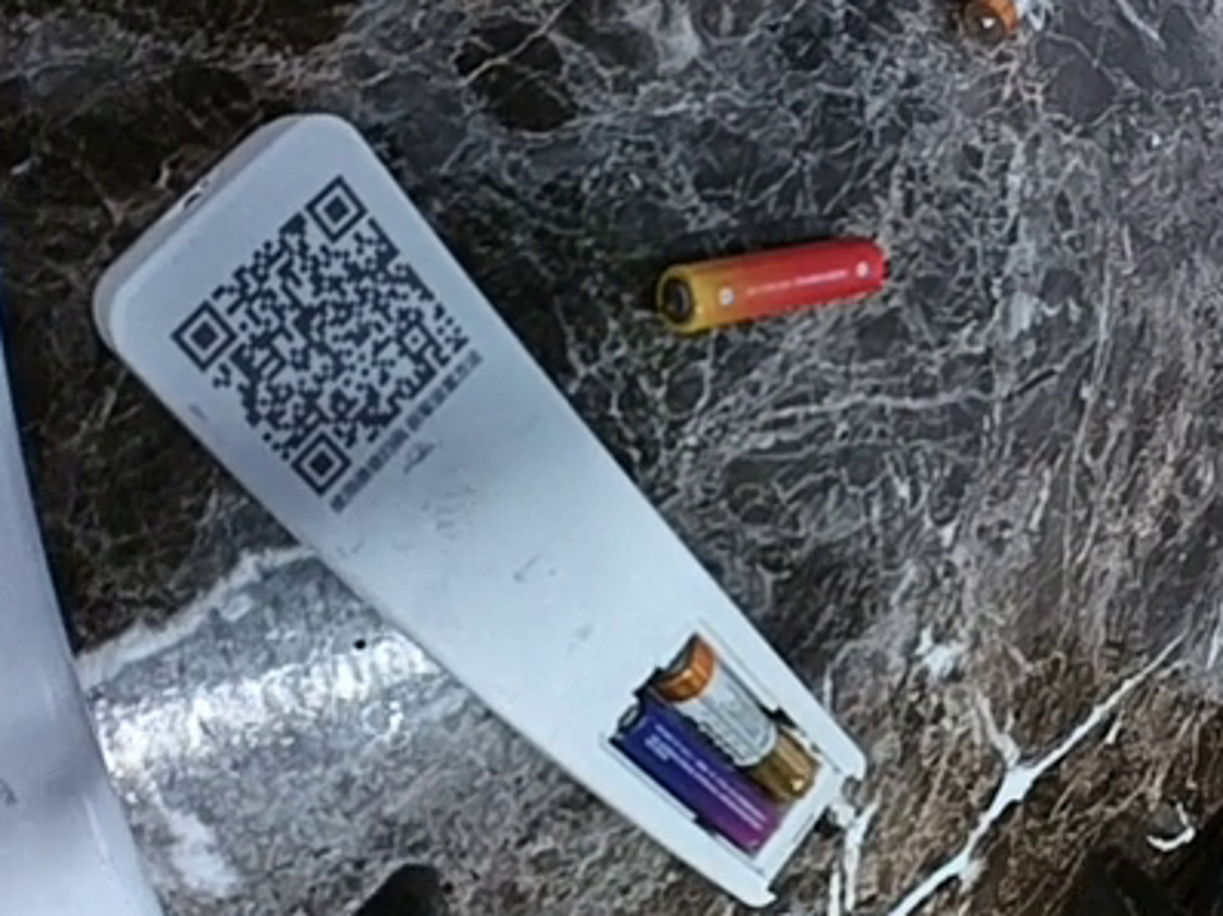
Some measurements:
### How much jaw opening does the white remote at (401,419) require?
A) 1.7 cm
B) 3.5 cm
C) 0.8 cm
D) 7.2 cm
B) 3.5 cm

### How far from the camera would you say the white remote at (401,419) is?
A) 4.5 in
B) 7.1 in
A) 4.5 in

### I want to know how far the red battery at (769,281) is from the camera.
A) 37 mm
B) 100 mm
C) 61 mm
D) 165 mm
D) 165 mm

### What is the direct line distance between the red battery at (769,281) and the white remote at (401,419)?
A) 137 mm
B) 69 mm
B) 69 mm

